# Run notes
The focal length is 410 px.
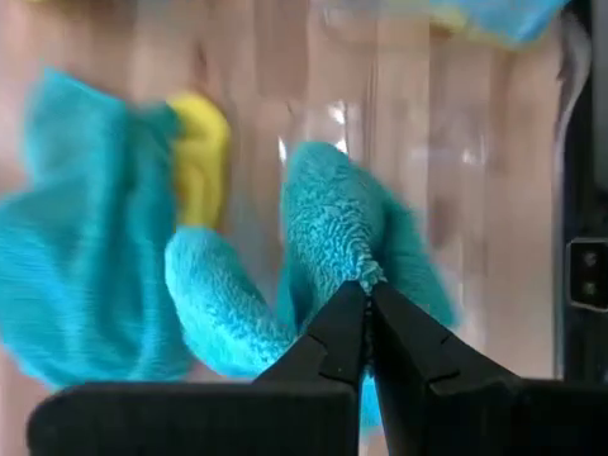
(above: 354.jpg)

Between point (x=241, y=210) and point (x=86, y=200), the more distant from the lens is point (x=241, y=210).
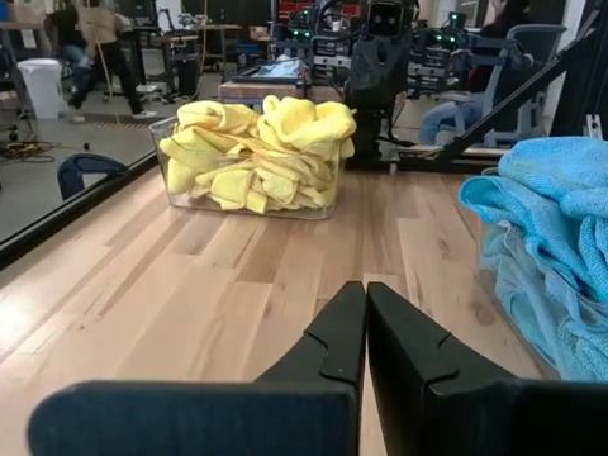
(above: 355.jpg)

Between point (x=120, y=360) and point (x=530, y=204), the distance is 32 cm.
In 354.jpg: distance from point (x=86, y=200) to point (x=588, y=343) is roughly 32 cm
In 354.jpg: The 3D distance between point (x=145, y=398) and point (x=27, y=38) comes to 37 cm.
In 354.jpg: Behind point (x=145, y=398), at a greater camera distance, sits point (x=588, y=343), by 22 cm.
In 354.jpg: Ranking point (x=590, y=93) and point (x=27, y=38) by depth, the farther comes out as point (x=27, y=38).
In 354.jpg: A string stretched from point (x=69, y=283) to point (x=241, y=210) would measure 11 cm.
